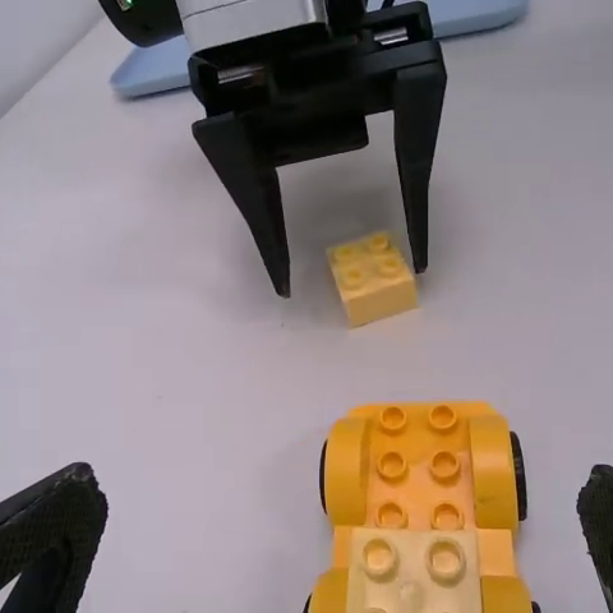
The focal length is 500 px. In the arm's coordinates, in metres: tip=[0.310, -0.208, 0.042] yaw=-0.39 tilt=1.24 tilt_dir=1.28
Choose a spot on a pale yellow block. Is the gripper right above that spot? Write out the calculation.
Pale yellow block: pixel (372, 273)
Where the gripper would land: (383, 558)
Gap right in the picture ≈ 0.000 m
Gap up in the picture ≈ 0.123 m
Picture right, in the arm's axes = (cos(yaw), sin(yaw)) = (cos(-0.39), sin(-0.39)) = (0.925, -0.380)
Picture up, in the arm's axes = (-sin(yaw), cos(yaw)) = (0.380, 0.925)
Move = gap right · picture right + gap up · picture up = 0.000 · (0.925, -0.380) + 0.123 · (0.380, 0.925) = (0.047, 0.114) m
New position = tip + move = (0.310, -0.208) + (0.047, 0.114) = (0.357, -0.094) m
Length of the move = √(0.047² + 0.114²) = 0.123 m
Lined up (within 0.02 m)? 0.123 ≥ 0.02, so no
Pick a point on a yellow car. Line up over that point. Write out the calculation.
Yellow car: pixel (423, 488)
Where the gripper would land: (383, 558)
Gap right in the picture ≈ 0.010 m
Gap up in the picture ≈ 0.026 m
Picture right, in the arm's axes = (cos(yaw), sin(yaw)) = (cos(-0.39), sin(-0.39)) = (0.925, -0.380)
Picture up, in the arm's axes = (-sin(yaw), cos(yaw)) = (0.380, 0.925)
Move = gap right · picture right + gap up · picture up = 0.010 · (0.925, -0.380) + 0.026 · (0.380, 0.925) = (0.019, 0.020) m
New position = tip + move = (0.310, -0.208) + (0.019, 0.020) = (0.329, -0.188) m
Length of the move = √(0.019² + 0.020²) = 0.028 m
Lined up already (within 0.02 m)? 0.028 ≥ 0.02, so no
